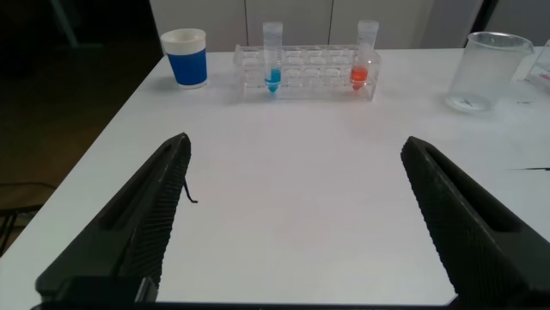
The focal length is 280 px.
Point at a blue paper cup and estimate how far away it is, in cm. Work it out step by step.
Pixel: (184, 41)
Edges: (183, 28), (184, 88)
Size in the image = √((184 − 183)² + (88 − 28)²) = 60 px
True size ≈ 10.8 cm
Depth = focal length × true size ÷ size in the image = 280 × 10.8 ÷ 60 = 50.4 cm
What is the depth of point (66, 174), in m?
1.49
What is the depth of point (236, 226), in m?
0.29
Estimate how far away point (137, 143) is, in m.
0.40
